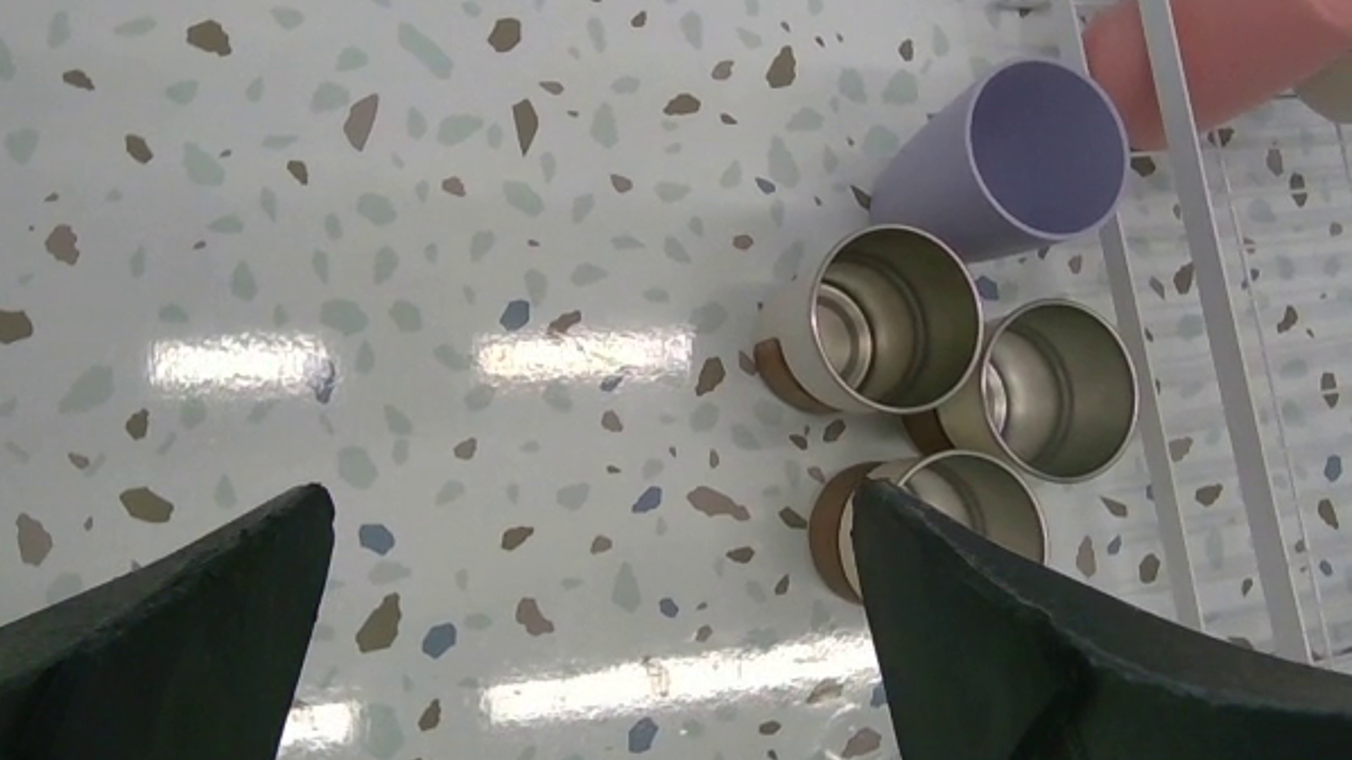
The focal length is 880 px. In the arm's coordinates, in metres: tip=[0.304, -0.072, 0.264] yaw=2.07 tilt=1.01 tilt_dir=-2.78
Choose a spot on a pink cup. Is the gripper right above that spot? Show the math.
Pink cup: pixel (1264, 3)
Spot straight below the gripper: (498, 488)
Offset right in the picture: about 0.287 m
Offset up in the picture: about 0.190 m
Picture right, in the arm's axes = (cos(yaw), sin(yaw)) = (cos(2.07), sin(2.07)) = (-0.479, 0.878)
Picture up, in the arm's axes = (-sin(yaw), cos(yaw)) = (-0.878, -0.479)
Move = offset right * picture right + offset up * picture up = 0.287 * (-0.479, 0.878) + 0.190 * (-0.878, -0.479) = (-0.304, 0.161) m
New position = tip + move = (0.304, -0.072) + (-0.304, 0.161) = (0.000, 0.089) m
Length of the move = sqrt((-0.304)^2 + 0.161^2) = 0.344 m
Lined up (within 0.02 m)? 0.344 >= 0.02, so no
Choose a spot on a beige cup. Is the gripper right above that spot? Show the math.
Beige cup: pixel (977, 489)
Spot straight below the gripper: (498, 488)
Offset right in the picture: about 0.204 m
Offset up in the picture: about -0.001 m
Picture right, in the arm's axes = (cos(yaw), sin(yaw)) = (cos(2.07), sin(2.07)) = (-0.479, 0.878)
Picture up, in the arm's axes = (-sin(yaw), cos(yaw)) = (-0.878, -0.479)
Move = offset right * picture right + offset up * picture up = 0.204 * (-0.479, 0.878) + (-0.001) * (-0.878, -0.479) = (-0.097, 0.180) m
New position = tip + move = (0.304, -0.072) + (-0.097, 0.180) = (0.207, 0.108) m
Length of the move = sqrt((-0.097)^2 + 0.180^2) = 0.204 m
Lined up (within 0.02 m)? 0.204 >= 0.02, so no
